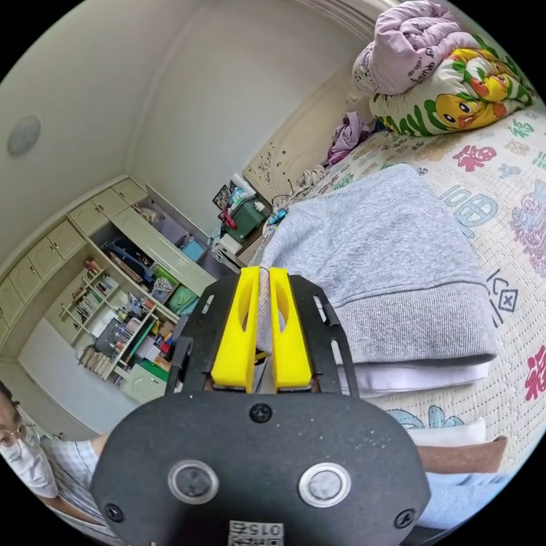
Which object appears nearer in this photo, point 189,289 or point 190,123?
point 190,123

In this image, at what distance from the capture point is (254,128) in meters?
1.52

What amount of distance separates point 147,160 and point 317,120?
2.35 meters

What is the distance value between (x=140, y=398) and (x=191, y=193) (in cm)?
258.6

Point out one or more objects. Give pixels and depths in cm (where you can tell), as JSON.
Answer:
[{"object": "rolled pink blanket", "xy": [405, 45]}, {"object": "open cupboard", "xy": [140, 280], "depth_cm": 188.4}, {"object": "shelves", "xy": [114, 320]}, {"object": "duck-print quilt", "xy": [464, 96]}]

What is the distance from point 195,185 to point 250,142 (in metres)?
0.94

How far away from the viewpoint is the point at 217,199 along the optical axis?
85.05 inches

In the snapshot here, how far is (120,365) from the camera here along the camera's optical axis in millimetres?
1399

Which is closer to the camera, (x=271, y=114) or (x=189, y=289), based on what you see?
(x=271, y=114)

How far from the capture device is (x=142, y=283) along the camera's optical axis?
1.94 metres

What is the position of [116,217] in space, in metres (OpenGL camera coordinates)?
(-2.124, 0.751, -1.848)

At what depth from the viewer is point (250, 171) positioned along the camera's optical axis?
179.2 cm

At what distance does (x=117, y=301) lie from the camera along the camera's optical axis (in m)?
1.94

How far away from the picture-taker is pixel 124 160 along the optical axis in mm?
1905

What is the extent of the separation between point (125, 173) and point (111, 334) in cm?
249.9

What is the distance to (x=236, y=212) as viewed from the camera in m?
1.83

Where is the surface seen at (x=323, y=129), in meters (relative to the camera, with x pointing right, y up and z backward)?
(0.474, 1.296, -1.319)
